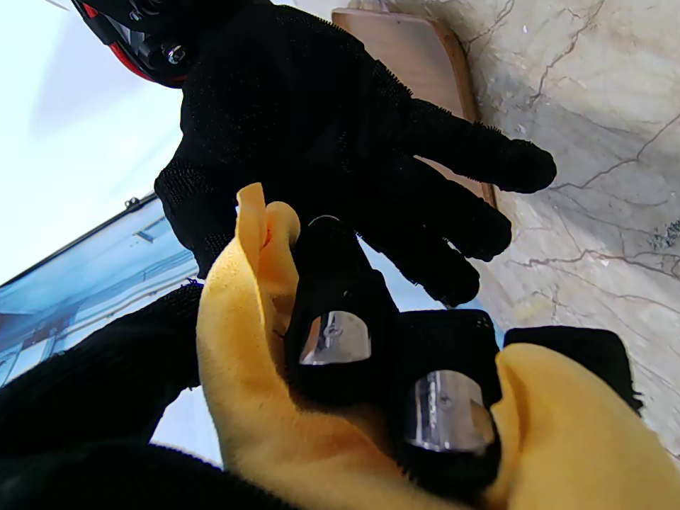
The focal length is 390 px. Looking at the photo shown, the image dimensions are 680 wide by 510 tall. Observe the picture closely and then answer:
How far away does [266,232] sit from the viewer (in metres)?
0.10

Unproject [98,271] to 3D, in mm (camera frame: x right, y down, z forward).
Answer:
(-628, 45, 1062)

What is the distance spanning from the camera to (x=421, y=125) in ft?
0.56

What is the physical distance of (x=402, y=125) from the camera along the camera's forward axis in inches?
6.82

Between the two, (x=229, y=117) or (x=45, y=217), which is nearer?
(x=229, y=117)

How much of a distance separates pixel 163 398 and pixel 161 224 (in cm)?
112.7

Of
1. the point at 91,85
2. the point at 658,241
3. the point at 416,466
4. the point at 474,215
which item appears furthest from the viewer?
the point at 91,85

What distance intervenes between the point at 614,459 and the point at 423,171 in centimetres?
13.0

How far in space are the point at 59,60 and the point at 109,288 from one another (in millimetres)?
599

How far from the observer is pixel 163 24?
17.0cm

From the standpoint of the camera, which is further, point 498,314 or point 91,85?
point 91,85

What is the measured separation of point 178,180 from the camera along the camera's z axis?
16.6 cm

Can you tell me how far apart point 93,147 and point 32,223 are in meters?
0.27

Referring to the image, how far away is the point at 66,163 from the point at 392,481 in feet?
4.37

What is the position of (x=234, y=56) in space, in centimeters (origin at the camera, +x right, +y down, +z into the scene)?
(-4.3, -8.2, 16.7)

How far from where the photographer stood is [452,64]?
0.905 ft

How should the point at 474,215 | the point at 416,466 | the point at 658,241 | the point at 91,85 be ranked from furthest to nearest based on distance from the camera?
1. the point at 91,85
2. the point at 658,241
3. the point at 474,215
4. the point at 416,466

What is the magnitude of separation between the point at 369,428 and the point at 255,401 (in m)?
0.02

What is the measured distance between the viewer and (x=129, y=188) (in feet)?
3.82

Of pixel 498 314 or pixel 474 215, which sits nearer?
pixel 474 215

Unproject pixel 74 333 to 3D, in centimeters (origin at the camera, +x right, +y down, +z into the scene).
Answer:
(-57.2, 17.1, 87.7)

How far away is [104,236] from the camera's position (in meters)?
1.12

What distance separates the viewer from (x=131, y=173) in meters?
1.16
